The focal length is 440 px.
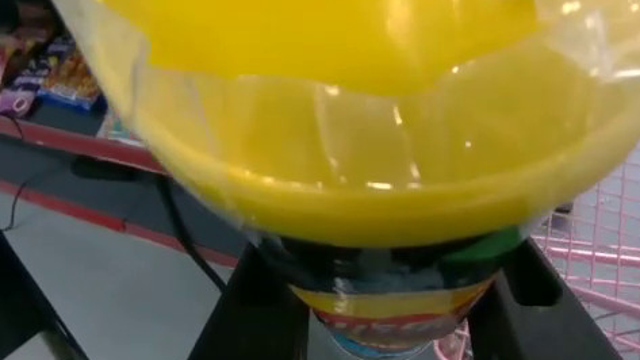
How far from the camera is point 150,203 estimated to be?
126.3 cm

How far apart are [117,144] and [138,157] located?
0.049 metres

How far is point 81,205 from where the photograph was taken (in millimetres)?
1334

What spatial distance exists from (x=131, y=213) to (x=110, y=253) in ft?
0.510

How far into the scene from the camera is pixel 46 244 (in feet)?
4.589

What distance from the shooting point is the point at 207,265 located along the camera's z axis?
1.176 m

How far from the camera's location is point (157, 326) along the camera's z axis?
1175 mm

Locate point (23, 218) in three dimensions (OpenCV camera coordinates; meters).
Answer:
(-0.950, 0.125, 1.472)

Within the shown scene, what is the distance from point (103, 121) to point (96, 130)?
0.87 inches

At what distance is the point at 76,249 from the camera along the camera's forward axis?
135.6 centimetres

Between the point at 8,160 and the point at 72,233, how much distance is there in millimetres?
377

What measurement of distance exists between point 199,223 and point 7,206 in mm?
785

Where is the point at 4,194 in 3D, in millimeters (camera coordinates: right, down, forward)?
(-1059, 49, 1547)

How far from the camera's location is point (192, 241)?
117.3cm

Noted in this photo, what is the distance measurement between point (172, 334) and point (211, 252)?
0.778 ft

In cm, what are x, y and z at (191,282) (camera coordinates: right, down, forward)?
(-34.4, 27.6, 120.5)

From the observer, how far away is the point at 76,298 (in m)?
1.280

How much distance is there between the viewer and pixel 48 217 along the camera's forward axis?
4.741 feet
